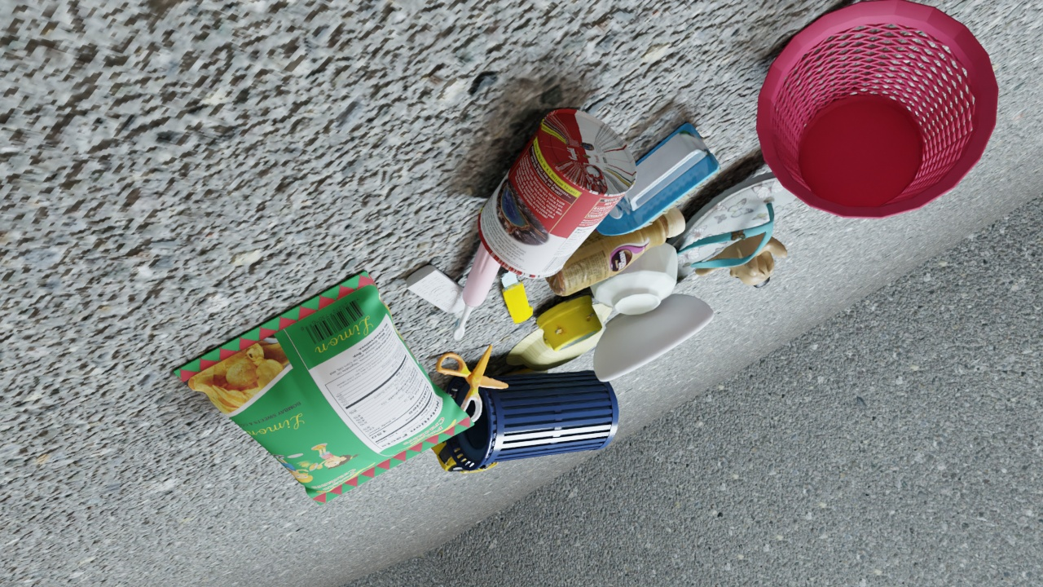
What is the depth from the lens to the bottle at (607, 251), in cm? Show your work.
Opposite edges: (546, 281), (684, 218)
Physical span parallel to the image plane ≈ 16.7 cm
Apparent span = √((684 − 546)² + (281 − 218)²) = 152 px
Focal length ≈ 750 px
Distance = focal length × physical span ÷ apparent span = 750 × 16.7 ÷ 152 = 82.4 cm
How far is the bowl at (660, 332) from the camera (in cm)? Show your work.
Opposite edges: (593, 369), (709, 306)
Physical span parallel to the image plane ≈ 17.7 cm
Apparent span = √((709 − 593)² + (369 − 306)²) = 132 px
Distance = focal length × physical span ÷ apparent span = 750 × 17.7 ÷ 132 = 100.6 cm
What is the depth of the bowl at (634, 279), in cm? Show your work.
Opposite edges: (595, 301), (675, 250)
Physical span parallel to the image plane ≈ 11.7 cm
Apparent span = √((675 − 595)² + (301 − 250)²) = 95 px
Distance = focal length × physical span ÷ apparent span = 750 × 11.7 ÷ 95 = 92.4 cm
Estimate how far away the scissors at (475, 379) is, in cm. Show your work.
Opposite edges: (440, 356), (479, 417)
Physical span parallel to the image plane ≈ 9.7 cm
Apparent span = √((479 − 440)² + (417 − 356)²) = 72 px
Distance = focal length × physical span ÷ apparent span = 750 × 9.7 ÷ 72 = 101.0 cm
